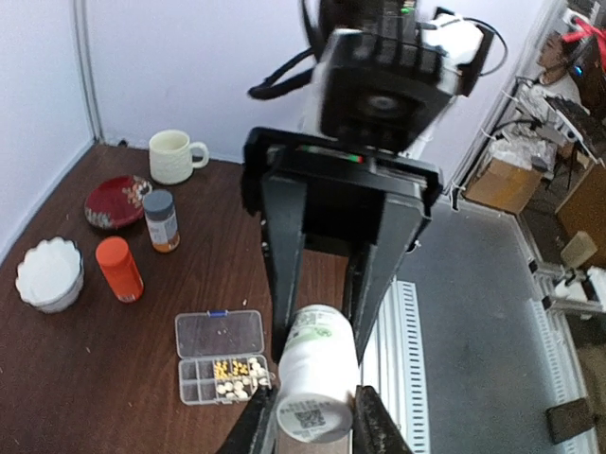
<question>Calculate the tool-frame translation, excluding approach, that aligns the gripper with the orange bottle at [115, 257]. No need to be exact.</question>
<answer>28 centimeters to the left, then 10 centimeters down</answer>
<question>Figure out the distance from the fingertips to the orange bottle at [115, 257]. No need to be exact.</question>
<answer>approximately 41 centimeters</answer>
